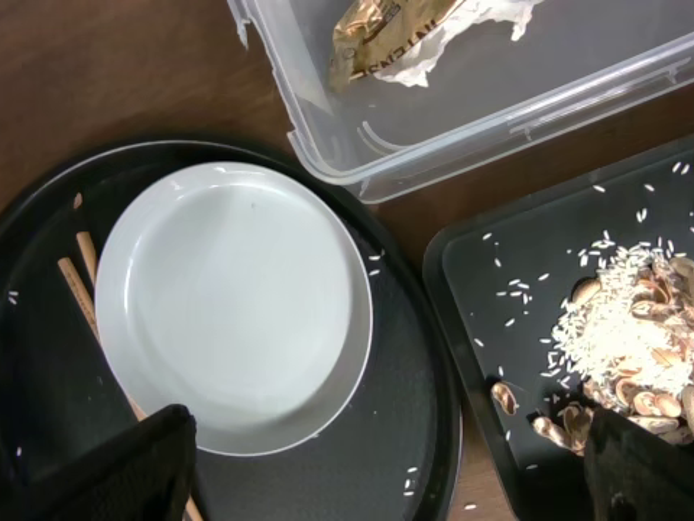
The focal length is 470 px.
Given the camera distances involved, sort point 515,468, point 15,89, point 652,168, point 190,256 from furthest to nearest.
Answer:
point 15,89 > point 190,256 > point 515,468 > point 652,168

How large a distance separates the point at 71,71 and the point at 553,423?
399 millimetres

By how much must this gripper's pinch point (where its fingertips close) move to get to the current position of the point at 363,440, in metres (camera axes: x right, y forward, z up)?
(0.003, 0.214, -0.084)

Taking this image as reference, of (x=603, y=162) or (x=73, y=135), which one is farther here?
(x=73, y=135)

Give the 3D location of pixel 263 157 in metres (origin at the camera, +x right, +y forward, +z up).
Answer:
(-0.050, 0.294, 0.064)

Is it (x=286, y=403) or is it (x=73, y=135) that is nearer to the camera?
(x=286, y=403)

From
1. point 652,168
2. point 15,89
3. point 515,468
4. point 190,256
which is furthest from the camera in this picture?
point 15,89

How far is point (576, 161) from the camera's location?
0.27 metres

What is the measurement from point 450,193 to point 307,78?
107mm

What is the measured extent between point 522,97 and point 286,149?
0.15 m

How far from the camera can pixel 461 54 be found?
0.28 metres

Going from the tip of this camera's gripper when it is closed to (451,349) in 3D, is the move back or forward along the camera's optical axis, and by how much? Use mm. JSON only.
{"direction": "forward", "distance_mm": 192}

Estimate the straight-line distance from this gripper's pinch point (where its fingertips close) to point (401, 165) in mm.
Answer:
129

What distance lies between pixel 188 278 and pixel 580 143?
26.5cm

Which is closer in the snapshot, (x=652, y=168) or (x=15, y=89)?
(x=652, y=168)

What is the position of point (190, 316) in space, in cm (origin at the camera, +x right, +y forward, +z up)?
(-10.6, 32.9, -3.8)

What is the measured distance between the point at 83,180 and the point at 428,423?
282 millimetres

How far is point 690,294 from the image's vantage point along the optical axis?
0.25 m

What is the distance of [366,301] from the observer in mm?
292

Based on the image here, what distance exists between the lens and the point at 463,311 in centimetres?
28.8

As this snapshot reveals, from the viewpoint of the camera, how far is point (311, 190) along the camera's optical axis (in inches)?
11.63

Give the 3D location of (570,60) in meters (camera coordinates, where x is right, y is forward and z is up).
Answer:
(0.130, 0.261, 0.117)

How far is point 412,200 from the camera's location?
0.29 m

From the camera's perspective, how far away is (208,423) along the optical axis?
1.079ft

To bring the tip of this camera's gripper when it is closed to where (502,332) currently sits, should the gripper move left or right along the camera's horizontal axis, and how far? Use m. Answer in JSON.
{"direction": "right", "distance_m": 0.088}

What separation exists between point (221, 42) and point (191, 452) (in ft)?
0.94

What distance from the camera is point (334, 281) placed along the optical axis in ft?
0.99
